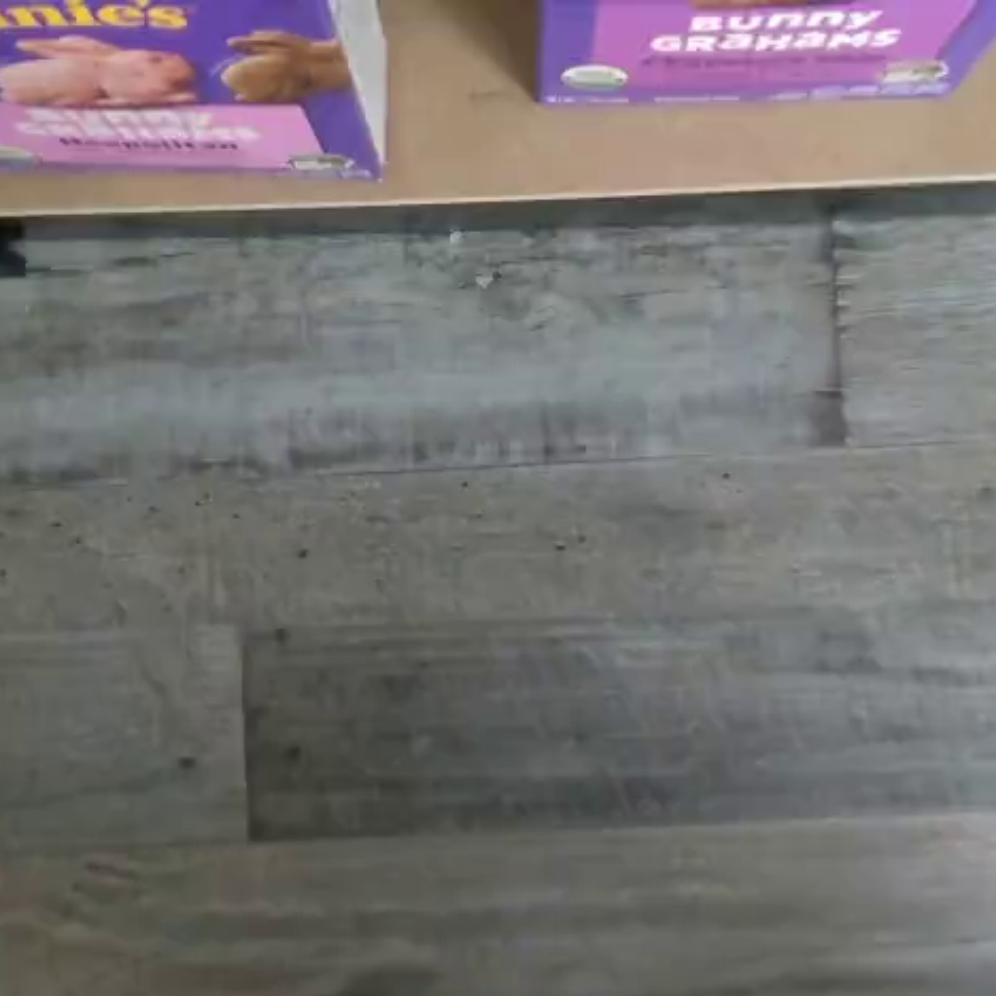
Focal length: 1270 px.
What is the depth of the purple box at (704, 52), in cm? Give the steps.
Real span ≈ 13.5 cm
Opposite edges: (542, 52), (982, 52)
Span in the image = 982 − 542 = 440 px
Distance from the camera = focal length × real span / span in the image = 1270 × 13.5 / 440 = 39.0 cm
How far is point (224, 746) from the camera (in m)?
0.504
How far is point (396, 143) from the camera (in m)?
0.442
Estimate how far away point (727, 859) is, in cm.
49.5
